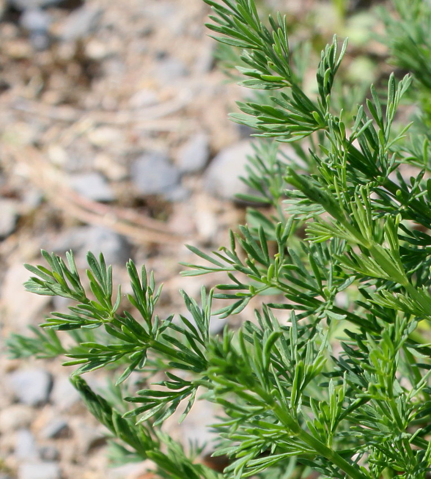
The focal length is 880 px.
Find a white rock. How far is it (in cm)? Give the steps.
Pixel: (228, 171)
Edge pixels: (216, 196), (243, 141)
Apparent size = sqrt((243 - 216)**2 + (196 - 141)**2) = 61 px
Actual size ~ 2.4 cm
Depth = focal length * actual size / apparent size = 880 * 2.4 / 61 = 34.6 cm
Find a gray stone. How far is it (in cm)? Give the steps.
Pixel: (93, 244)
Edge pixels: (56, 239), (130, 249)
Apparent size = sqrt((130 - 56)**2 + (249 - 239)**2) = 75 px
Actual size ~ 2.8 cm
Depth = focal length * actual size / apparent size = 880 * 2.8 / 75 = 32.9 cm
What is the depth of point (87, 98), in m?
0.399
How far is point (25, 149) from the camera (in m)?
0.377
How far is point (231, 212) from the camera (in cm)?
34.1
